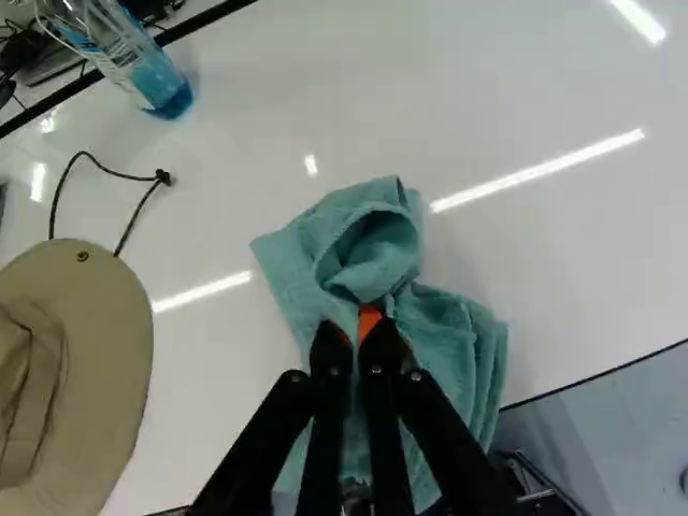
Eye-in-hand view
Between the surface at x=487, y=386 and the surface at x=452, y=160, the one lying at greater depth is the surface at x=452, y=160.
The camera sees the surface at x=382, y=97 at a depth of 282 mm.
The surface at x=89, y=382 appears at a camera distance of 221 mm.
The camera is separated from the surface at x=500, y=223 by 218 mm.
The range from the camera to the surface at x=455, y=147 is 247 mm.
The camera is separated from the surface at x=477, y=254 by 214 mm.
